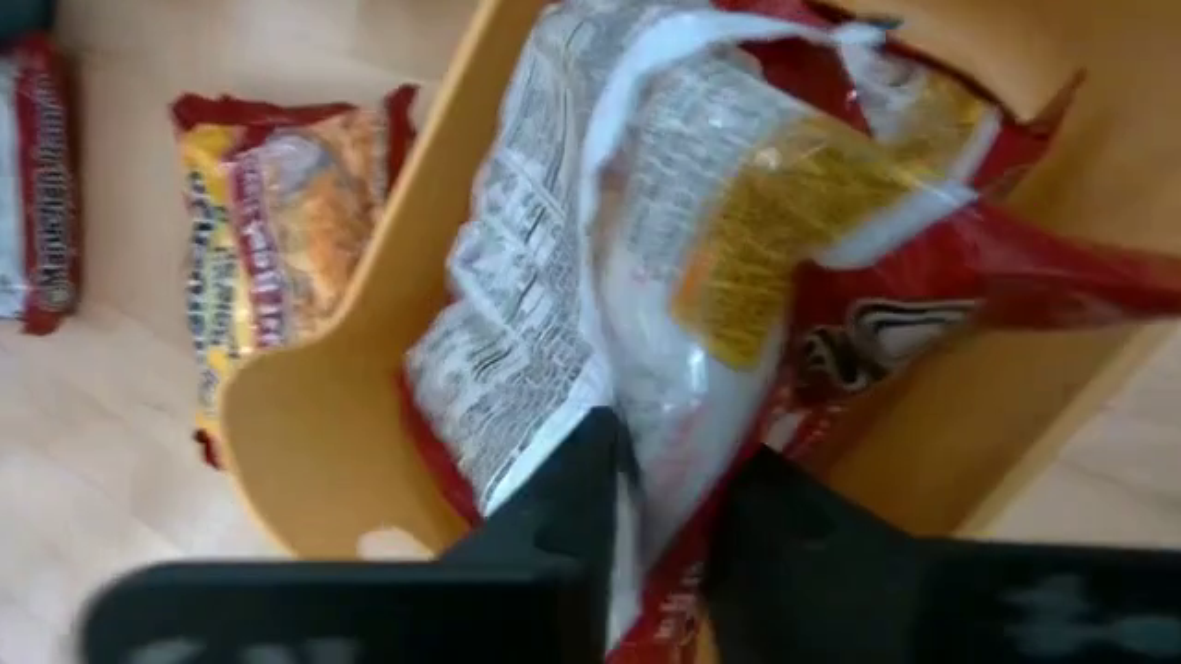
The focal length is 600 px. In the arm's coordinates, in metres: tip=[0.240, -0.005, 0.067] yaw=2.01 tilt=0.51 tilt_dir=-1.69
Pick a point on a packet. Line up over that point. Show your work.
Packet: pixel (39, 165)
Where the gripper would land: (738, 372)
Error right in the picture ≈ -0.308 m
Error up in the picture ≈ 0.078 m
Picture right, in the arm's axes = (cos(yaw), sin(yaw)) = (cos(2.01), sin(2.01)) = (-0.425, 0.905)
Picture up, in the arm's axes = (-sin(yaw), cos(yaw)) = (-0.905, -0.425)
Move = error right × picture right + error up × picture up = -0.308 × (-0.425, 0.905) + 0.078 × (-0.905, -0.425) = (0.060, -0.312) m
New position = tip + move = (0.240, -0.005) + (0.060, -0.312) = (0.300, -0.317) m
Distance to move = √(0.060² + (-0.312)²) = 0.318 m
Lined up to begin with (within 0.02 m)? 0.318 ≥ 0.02, so no
